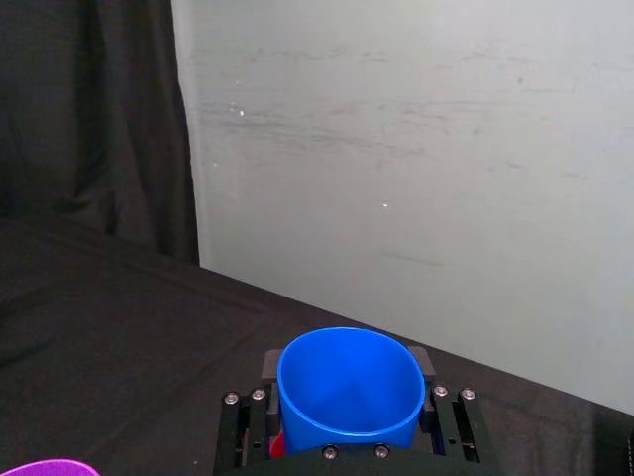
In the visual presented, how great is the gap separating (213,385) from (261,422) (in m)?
0.200

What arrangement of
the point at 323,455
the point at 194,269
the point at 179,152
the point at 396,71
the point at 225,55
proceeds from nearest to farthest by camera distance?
1. the point at 323,455
2. the point at 194,269
3. the point at 396,71
4. the point at 225,55
5. the point at 179,152

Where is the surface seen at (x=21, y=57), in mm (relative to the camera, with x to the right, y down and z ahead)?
(-497, -311, 642)

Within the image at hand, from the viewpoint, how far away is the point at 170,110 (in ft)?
2.606

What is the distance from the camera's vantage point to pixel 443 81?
0.570m

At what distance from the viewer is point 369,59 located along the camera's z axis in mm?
615

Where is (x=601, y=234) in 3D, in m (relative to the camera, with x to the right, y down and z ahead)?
(0.382, -0.013, 0.525)

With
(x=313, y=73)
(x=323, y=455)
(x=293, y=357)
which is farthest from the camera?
(x=313, y=73)

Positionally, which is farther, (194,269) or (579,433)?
(194,269)

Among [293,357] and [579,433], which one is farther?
[579,433]

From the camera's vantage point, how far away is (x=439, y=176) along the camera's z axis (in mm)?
615

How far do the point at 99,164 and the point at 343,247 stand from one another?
514mm

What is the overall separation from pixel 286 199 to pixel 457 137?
0.346m

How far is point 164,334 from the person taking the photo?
15.34 inches

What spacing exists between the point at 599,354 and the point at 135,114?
3.009 ft

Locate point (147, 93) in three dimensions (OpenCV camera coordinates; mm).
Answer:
(-347, -301, 774)

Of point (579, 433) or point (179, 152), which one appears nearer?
point (579, 433)

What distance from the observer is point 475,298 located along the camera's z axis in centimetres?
64.5

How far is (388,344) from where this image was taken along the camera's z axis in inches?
6.86

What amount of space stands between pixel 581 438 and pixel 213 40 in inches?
32.30

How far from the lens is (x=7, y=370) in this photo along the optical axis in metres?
0.335

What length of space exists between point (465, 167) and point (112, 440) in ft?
1.799

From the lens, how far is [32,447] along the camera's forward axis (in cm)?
26.5
